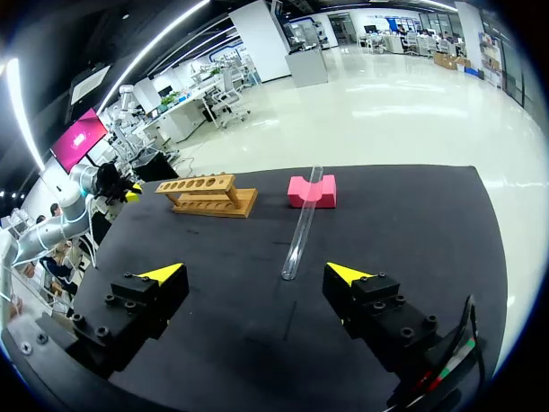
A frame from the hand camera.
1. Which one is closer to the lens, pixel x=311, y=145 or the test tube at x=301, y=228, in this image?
The test tube at x=301, y=228.
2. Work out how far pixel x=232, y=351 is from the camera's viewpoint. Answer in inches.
Roughly 8.2 inches.
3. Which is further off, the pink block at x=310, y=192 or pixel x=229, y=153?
Pixel x=229, y=153.
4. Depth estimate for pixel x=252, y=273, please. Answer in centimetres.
Roughly 28.6 centimetres.
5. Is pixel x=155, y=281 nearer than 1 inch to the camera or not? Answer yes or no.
No.
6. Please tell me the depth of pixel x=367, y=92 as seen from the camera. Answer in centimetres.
Roughly 232.5 centimetres.
